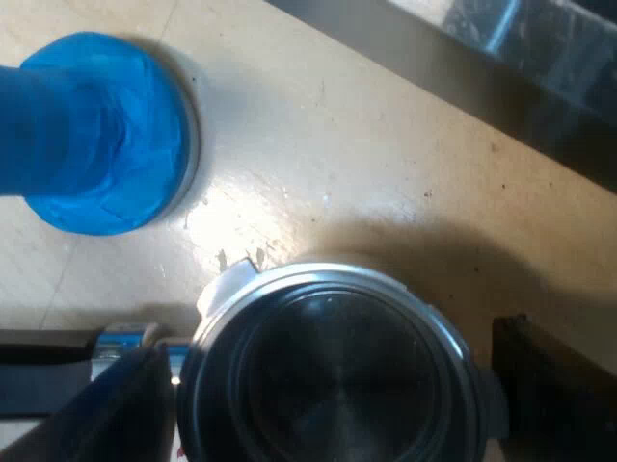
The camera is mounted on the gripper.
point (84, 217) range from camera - 14.6 cm
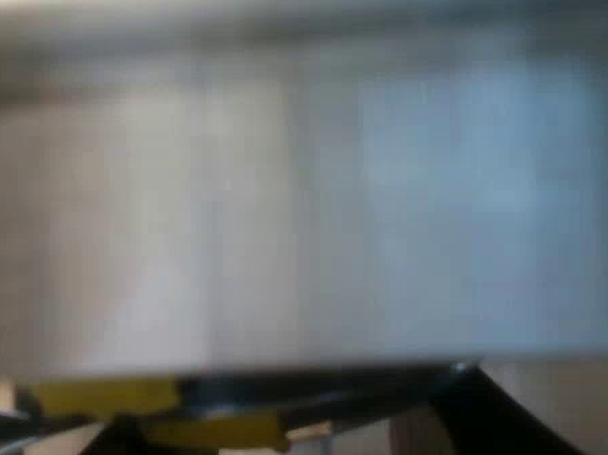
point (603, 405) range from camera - 17.1 cm
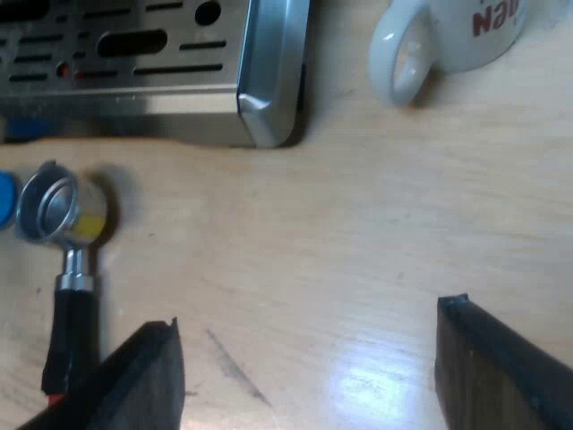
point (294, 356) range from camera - 34.0 cm
